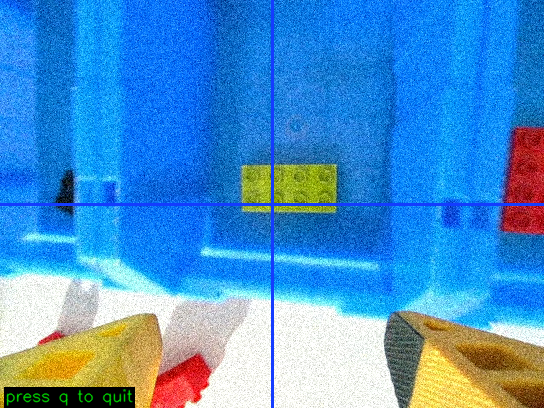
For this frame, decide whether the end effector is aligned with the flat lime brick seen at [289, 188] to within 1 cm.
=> No.
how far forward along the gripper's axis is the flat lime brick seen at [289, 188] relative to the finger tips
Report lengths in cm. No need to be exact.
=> 14 cm.
